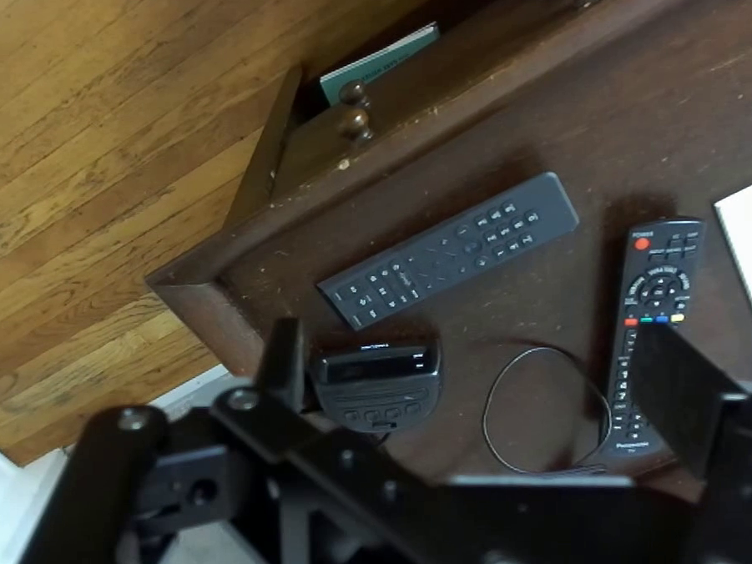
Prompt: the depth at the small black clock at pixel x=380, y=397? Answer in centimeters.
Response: About 45.0 centimeters

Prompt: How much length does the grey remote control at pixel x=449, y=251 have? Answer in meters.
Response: About 0.170 meters

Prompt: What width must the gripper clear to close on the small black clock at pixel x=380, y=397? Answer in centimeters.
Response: About 9.3 centimeters

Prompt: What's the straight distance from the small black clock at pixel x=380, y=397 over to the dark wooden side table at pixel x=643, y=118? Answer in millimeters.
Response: About 256 millimeters

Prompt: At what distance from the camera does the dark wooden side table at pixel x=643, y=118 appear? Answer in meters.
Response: About 0.378 meters

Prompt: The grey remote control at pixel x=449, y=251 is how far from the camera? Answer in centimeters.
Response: About 40.3 centimeters

